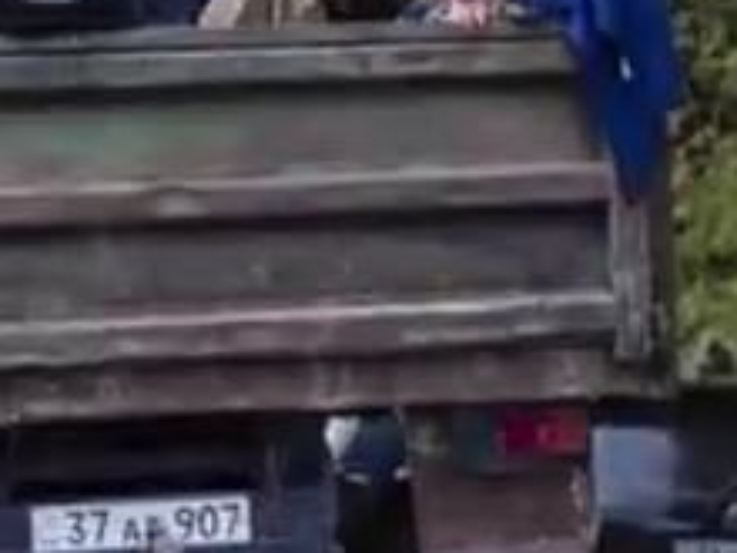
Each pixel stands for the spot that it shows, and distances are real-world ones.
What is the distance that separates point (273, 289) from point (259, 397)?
0.23 meters

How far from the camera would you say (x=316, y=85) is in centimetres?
1060

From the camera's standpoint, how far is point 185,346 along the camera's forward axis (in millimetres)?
10454

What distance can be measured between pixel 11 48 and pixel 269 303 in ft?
2.53

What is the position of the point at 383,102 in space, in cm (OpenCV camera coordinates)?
(3, -37, 1067)

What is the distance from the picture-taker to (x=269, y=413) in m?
10.6

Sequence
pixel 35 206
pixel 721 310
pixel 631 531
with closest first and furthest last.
pixel 35 206 < pixel 631 531 < pixel 721 310

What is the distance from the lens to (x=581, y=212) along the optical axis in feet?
35.3

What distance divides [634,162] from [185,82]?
1004 millimetres

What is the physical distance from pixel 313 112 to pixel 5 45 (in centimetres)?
68

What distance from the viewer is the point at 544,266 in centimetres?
1073

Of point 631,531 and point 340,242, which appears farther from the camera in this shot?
point 631,531

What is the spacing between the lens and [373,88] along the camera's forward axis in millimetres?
10650

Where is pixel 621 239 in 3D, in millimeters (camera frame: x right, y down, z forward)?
(543, -80, 10737)

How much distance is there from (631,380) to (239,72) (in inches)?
43.0

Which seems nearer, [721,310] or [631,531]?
[631,531]

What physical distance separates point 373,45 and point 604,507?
7243 millimetres

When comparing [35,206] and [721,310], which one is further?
[721,310]

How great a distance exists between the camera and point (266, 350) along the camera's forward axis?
34.5ft

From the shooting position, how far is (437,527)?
1077 cm

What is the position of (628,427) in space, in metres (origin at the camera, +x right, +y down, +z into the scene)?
(0.92, 0.54, 17.83)

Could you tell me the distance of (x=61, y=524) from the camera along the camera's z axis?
34.6 ft

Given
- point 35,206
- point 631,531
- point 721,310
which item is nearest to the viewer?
point 35,206
